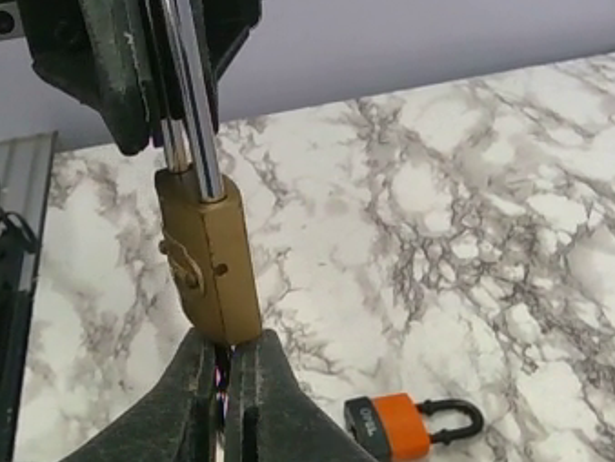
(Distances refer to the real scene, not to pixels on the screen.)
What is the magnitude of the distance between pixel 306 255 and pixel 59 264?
0.220 meters

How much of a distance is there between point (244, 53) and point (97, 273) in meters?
0.326

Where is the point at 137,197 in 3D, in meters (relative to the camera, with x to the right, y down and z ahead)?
(-0.168, -0.033, 0.699)

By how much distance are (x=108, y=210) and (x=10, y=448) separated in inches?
10.86

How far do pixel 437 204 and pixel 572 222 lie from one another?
11.3 cm

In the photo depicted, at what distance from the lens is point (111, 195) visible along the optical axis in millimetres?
706

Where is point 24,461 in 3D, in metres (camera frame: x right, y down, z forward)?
(-0.187, 0.152, 0.457)

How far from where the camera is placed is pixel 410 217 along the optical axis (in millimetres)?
635

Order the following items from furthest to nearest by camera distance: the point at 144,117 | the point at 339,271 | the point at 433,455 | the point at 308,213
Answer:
the point at 308,213
the point at 339,271
the point at 433,455
the point at 144,117

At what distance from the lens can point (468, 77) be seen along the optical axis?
872 mm

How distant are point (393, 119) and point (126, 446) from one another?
2.359ft

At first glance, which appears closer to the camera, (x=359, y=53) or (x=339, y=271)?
(x=339, y=271)

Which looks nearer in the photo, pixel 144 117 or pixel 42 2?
pixel 144 117

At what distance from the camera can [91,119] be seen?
817mm

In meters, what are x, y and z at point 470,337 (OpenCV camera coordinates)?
(0.115, 0.076, 0.516)

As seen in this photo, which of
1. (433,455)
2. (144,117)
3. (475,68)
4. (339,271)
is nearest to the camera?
(144,117)

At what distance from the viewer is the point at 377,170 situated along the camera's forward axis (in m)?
0.702

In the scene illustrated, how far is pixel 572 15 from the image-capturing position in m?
0.855

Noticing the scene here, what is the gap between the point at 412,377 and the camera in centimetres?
49.1

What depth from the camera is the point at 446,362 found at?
1.635 feet

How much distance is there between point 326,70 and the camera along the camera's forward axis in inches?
32.86

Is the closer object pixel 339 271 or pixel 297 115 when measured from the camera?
pixel 339 271

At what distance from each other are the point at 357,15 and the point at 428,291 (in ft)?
1.247
